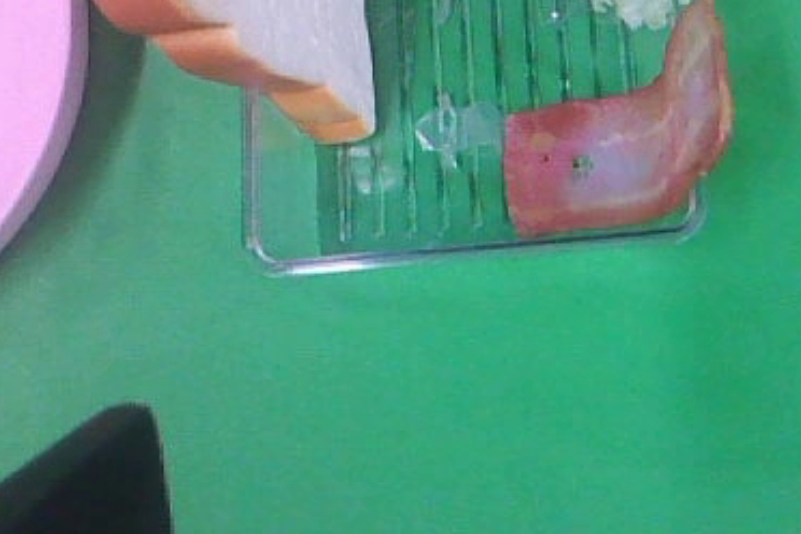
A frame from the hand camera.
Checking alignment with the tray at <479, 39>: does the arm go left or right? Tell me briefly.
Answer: For alignment with the tray at <479, 39>, the direction of travel is left.
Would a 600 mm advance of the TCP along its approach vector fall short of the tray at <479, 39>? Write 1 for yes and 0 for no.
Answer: 0
